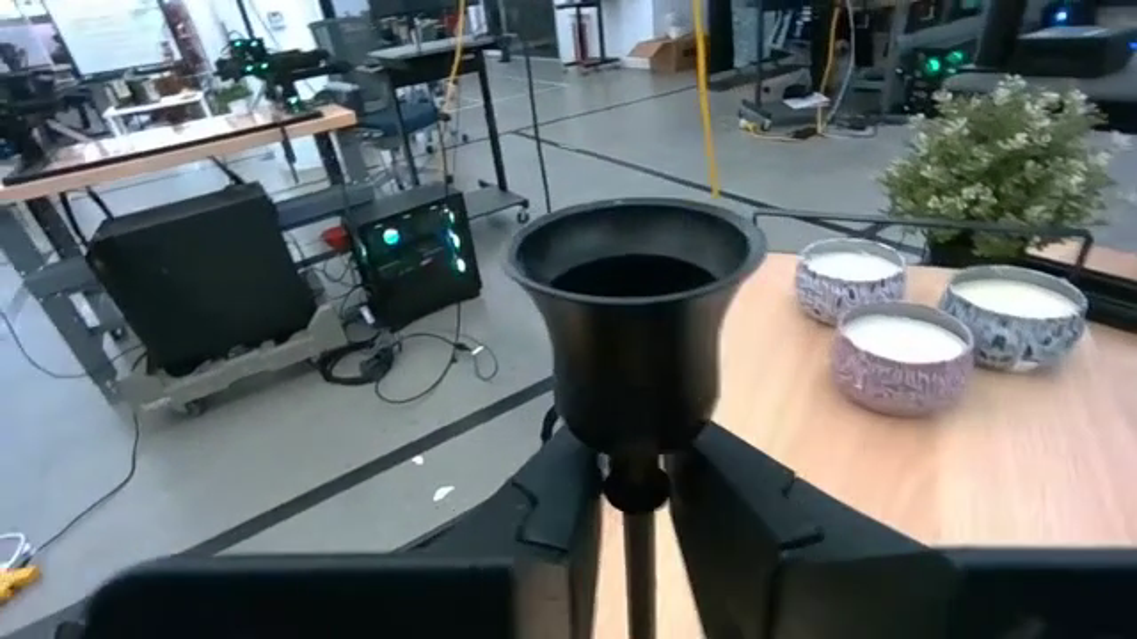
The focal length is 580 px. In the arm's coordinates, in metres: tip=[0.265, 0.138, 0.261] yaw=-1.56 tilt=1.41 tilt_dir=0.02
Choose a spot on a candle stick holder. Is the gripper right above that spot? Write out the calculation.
Candle stick holder: at (628, 311)
Going straight down, the gripper lands at: (626, 425)
Offset right in the image ~ 0.000 m
Offset up in the image ~ -0.023 m, after correcting for the viewing angle (in raw pixels, the point is above the landing spot)
Image right, in the arm's axes = (cos(yaw), sin(yaw)) = (cos(-1.56), sin(-1.56)) = (0.011, -1.000)
Image up, in the arm's axes = (-sin(yaw), cos(yaw)) = (1.000, 0.011)
Move = offset right * image right + offset up * image up = 0.000 * (0.011, -1.000) + (-0.023) * (1.000, 0.011) = (-0.023, 0.000) m
Target = tip + move = (0.265, 0.138) + (-0.023, 0.000) = (0.242, 0.138) m
Length of the move = sqrt((-0.023)**2 + 0.000**2) = 0.023 m
Lined up (within 0.02 m)? 0.023 >= 0.02, so no
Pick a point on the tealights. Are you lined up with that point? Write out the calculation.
Tealights: at (908, 352)
Going straight down, the gripper lands at: (626, 425)
Offset right in the image ~ 0.144 m
Offset up in the image ~ 0.143 m
Image right, in the arm's axes = (cos(yaw), sin(yaw)) = (cos(-1.56), sin(-1.56)) = (0.011, -1.000)
Image up, in the arm's axes = (-sin(yaw), cos(yaw)) = (1.000, 0.011)
Move = offset right * image right + offset up * image up = 0.144 * (0.011, -1.000) + 0.143 * (1.000, 0.011) = (0.145, -0.142) m
Target = tip + move = (0.265, 0.138) + (0.145, -0.142) = (0.410, -0.004) m
Length of the move = sqrt(0.145**2 + (-0.142)**2) = 0.203 m
Lined up (within 0.02 m)? 0.203 >= 0.02, so no
